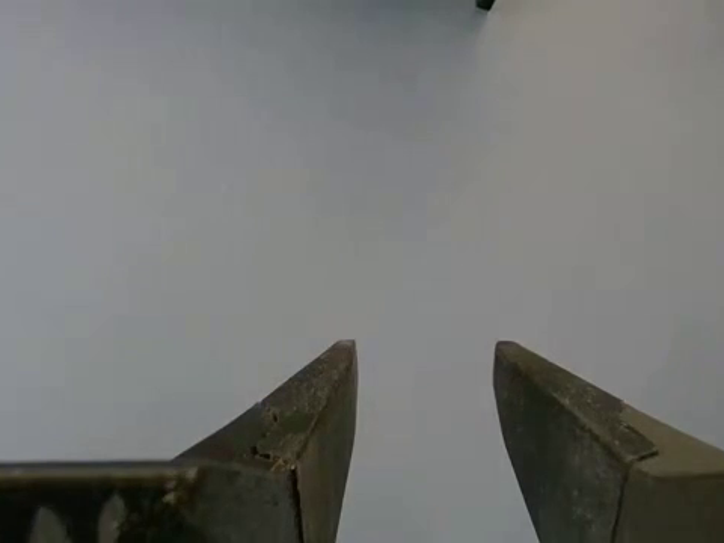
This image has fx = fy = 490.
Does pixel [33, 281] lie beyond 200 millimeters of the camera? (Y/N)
Y
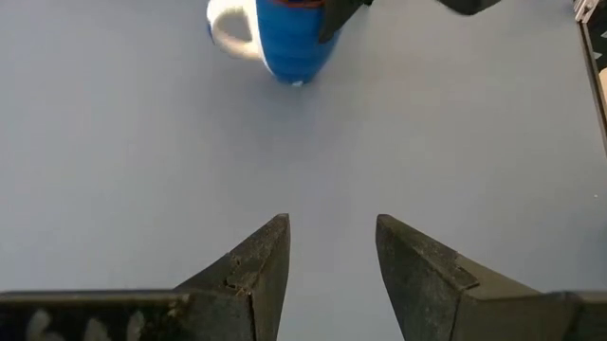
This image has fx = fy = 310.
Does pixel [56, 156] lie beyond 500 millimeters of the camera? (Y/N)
N
